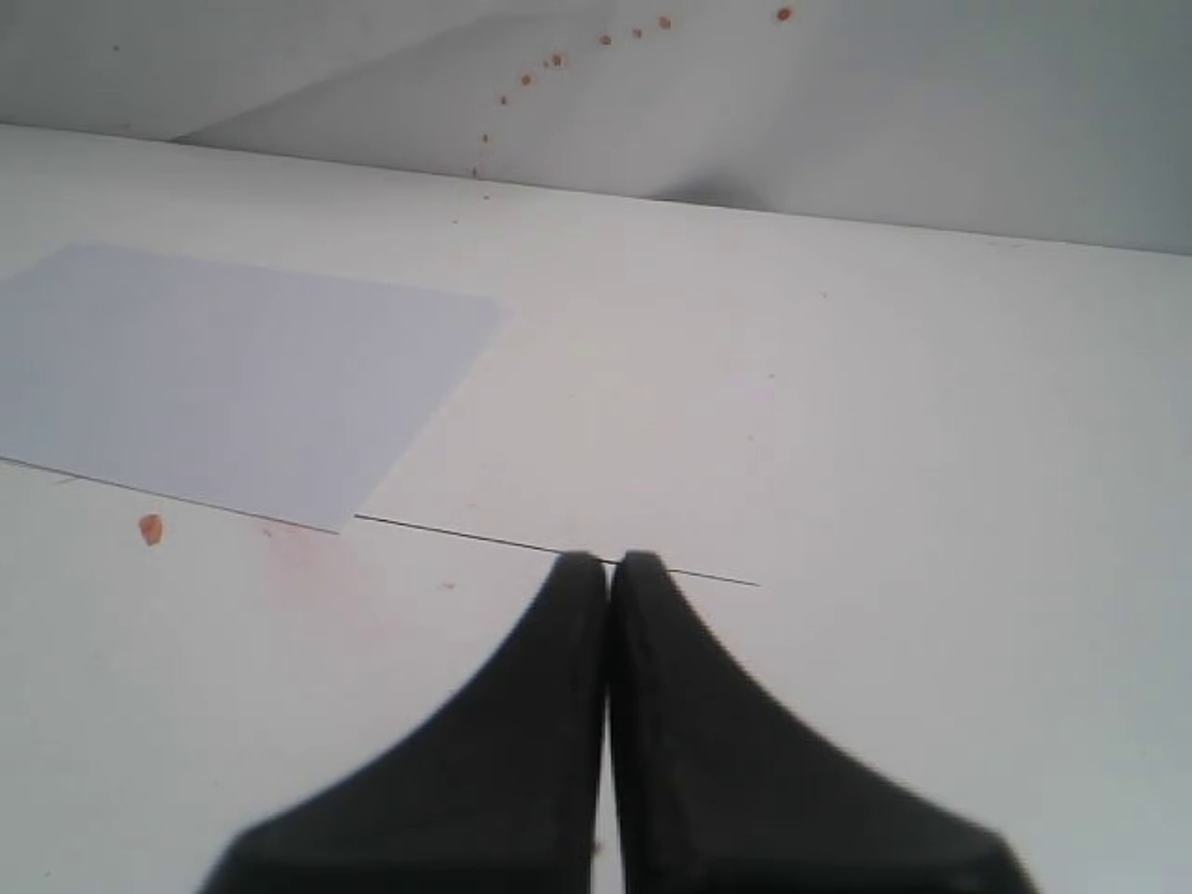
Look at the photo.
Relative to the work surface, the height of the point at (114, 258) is 0 mm.
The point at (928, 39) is 125 mm above the work surface.
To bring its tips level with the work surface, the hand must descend 167 mm.
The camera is 263 mm above the work surface.
